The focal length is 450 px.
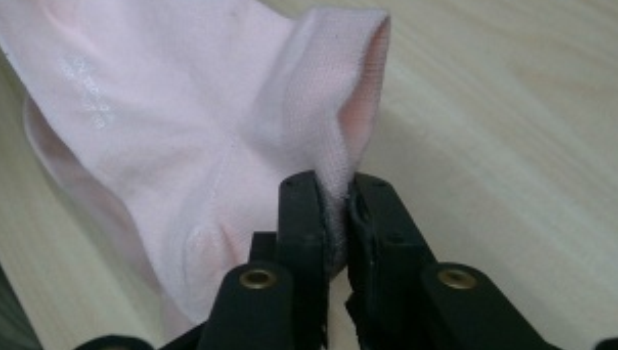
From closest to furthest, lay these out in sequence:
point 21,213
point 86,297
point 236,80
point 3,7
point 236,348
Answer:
1. point 236,348
2. point 236,80
3. point 3,7
4. point 86,297
5. point 21,213

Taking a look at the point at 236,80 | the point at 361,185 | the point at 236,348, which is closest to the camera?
the point at 236,348

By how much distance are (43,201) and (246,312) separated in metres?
0.201

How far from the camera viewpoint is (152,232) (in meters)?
0.122

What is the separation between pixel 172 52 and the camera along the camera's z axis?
0.146 m

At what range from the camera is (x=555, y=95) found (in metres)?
0.201

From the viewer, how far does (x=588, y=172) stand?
186mm

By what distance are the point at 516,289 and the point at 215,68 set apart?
0.139m

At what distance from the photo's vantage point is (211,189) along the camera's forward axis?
4.55 inches

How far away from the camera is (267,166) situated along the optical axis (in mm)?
116

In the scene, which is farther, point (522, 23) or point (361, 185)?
point (522, 23)

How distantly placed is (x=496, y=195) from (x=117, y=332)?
17.4cm

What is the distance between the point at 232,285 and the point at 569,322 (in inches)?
6.00

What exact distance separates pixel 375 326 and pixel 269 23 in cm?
9.3

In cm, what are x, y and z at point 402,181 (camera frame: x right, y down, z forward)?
(4.1, 0.3, 19.7)

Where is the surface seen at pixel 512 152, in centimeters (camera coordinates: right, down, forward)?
(8.8, -1.0, 19.4)

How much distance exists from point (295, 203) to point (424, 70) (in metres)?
0.148

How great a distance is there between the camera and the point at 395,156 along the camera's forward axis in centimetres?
20.1

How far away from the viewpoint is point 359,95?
0.376 feet

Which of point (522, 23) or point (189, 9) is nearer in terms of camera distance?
point (189, 9)

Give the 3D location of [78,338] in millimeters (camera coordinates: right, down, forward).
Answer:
(-103, 73, 192)

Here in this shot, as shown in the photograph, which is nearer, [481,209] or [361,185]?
[361,185]

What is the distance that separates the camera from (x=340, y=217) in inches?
3.89
